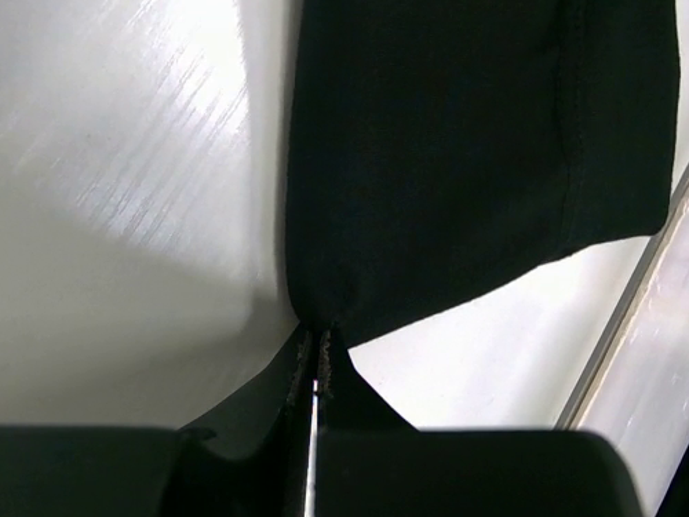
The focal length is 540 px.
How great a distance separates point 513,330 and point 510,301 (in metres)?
0.019

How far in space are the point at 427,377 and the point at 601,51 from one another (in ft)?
0.440

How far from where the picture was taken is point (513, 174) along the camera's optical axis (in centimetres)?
17.7

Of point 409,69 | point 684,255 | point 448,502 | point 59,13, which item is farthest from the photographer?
point 684,255

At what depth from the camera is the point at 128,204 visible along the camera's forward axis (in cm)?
10.5

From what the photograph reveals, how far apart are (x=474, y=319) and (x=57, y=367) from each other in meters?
0.155

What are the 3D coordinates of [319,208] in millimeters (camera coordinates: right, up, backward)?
(-6, 12, -132)

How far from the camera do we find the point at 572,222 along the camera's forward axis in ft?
0.687

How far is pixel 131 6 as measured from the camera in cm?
9.5

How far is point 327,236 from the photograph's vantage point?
13.5 centimetres

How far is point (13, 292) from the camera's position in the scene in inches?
3.72

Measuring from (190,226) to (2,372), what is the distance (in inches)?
1.76

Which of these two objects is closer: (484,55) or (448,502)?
(448,502)

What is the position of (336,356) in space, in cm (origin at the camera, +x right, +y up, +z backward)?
(-0.2, -2.1, -11.5)

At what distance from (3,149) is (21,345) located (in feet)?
0.117

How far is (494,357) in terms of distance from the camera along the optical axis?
239 mm

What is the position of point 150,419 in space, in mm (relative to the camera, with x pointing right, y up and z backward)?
(-44, -37, -123)

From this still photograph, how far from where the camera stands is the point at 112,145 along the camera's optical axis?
0.099 metres

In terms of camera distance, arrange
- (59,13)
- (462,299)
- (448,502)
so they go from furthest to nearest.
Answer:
(462,299)
(59,13)
(448,502)

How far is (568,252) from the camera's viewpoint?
0.223 m

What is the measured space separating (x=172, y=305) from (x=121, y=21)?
57mm

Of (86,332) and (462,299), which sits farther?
(462,299)

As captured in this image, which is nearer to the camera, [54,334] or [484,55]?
[54,334]
